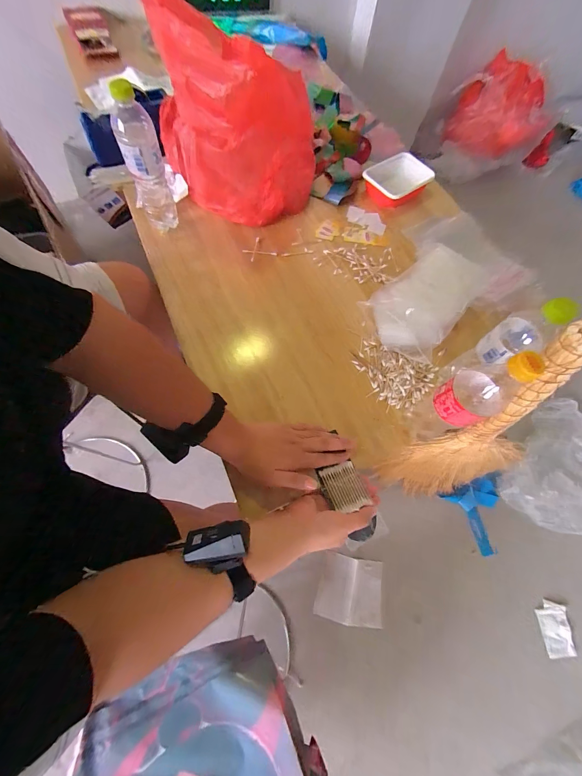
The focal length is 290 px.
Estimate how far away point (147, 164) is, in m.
0.502
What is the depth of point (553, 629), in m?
0.847
